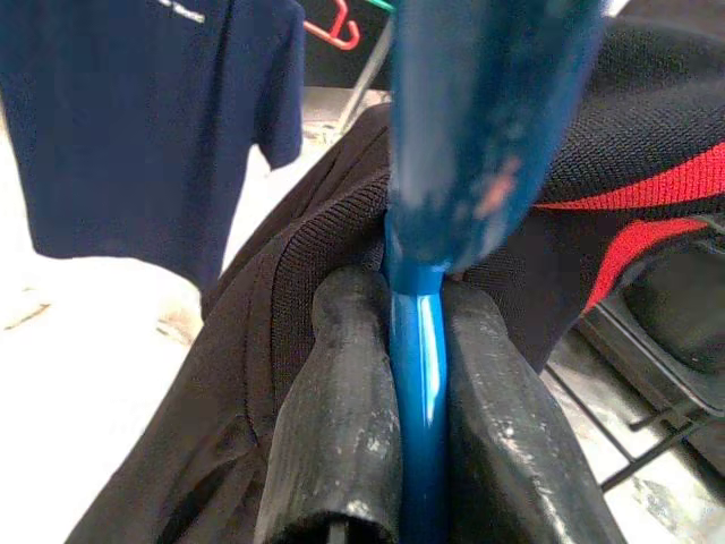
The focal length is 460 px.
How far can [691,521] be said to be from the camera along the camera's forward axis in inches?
46.17

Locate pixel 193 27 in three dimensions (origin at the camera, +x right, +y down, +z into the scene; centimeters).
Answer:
(-19.9, -28.7, 52.3)

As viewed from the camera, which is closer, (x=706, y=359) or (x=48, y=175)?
(x=48, y=175)

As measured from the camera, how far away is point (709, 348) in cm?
79.0

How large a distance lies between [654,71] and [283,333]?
10.2 centimetres

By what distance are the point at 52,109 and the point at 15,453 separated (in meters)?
0.529

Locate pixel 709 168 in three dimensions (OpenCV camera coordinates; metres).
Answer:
(0.070, -0.022, 0.092)

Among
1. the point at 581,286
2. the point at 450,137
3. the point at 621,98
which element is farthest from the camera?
the point at 581,286

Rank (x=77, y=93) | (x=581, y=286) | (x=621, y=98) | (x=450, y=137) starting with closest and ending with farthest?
1. (x=450, y=137)
2. (x=621, y=98)
3. (x=581, y=286)
4. (x=77, y=93)

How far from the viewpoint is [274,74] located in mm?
565

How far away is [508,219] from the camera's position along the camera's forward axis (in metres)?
0.072

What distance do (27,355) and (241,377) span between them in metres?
0.894

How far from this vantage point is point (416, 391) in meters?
0.065

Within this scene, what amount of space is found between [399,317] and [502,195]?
25 mm

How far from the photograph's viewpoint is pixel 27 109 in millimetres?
588

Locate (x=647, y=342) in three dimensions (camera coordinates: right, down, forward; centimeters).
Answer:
(51.8, 12.3, 82.9)

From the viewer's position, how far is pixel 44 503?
2.253 feet

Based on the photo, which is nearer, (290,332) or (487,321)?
(487,321)

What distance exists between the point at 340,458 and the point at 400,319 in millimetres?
24

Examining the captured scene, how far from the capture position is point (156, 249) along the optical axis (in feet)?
2.619

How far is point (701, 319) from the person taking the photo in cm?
78.9

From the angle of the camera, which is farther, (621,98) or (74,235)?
(74,235)
